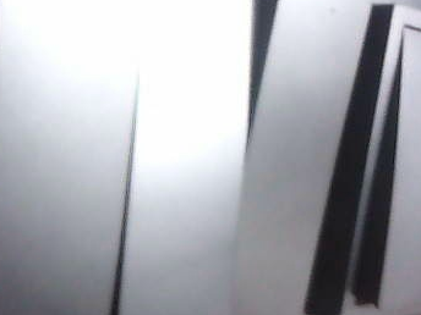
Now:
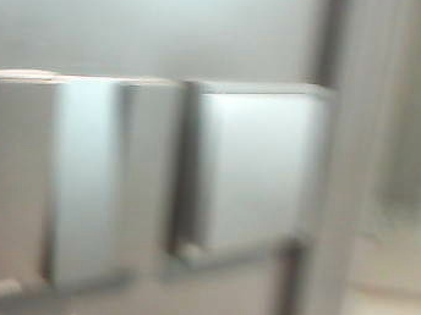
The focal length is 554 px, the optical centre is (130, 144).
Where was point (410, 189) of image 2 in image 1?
out of view
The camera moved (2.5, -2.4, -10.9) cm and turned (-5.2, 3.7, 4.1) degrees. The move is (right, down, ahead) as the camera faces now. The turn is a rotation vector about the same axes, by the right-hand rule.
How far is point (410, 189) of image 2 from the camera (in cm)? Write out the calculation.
Same point in image 1: out of view, so can't triangulate
Depth by eye ~ 336.5 cm
